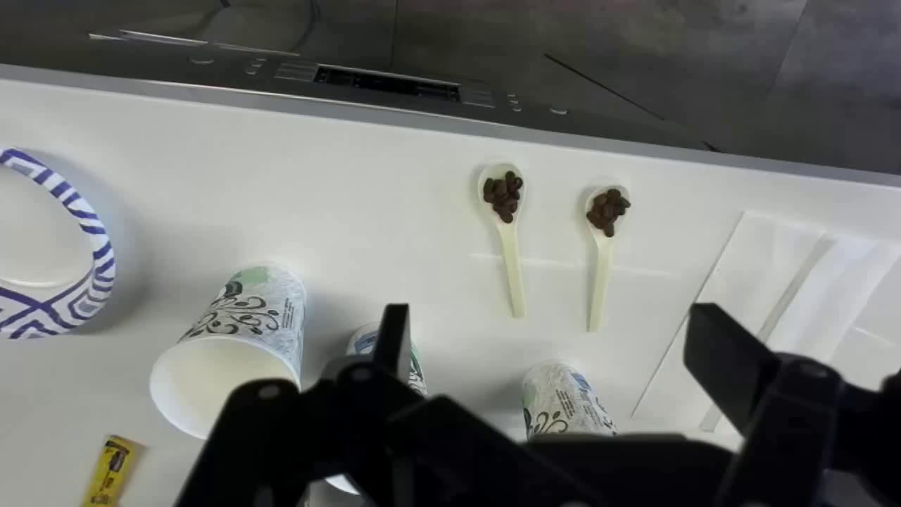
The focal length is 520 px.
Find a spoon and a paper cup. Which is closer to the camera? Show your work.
Spoon: at (493, 171), depth ≈ 37.8 cm
Paper cup: at (239, 347), depth ≈ 32.2 cm
Depths: 32.2 < 37.8
Closer to the camera: paper cup
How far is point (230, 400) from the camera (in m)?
0.105
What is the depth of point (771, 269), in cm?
45.1
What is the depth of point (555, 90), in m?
1.232
